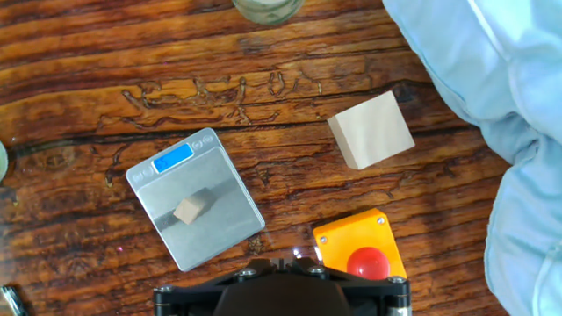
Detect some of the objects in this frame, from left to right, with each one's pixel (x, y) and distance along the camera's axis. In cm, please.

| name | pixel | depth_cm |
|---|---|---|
| silver digital scale | [198, 168] | 40.8 |
| orange box | [336, 241] | 36.1 |
| wooden cube | [371, 132] | 36.2 |

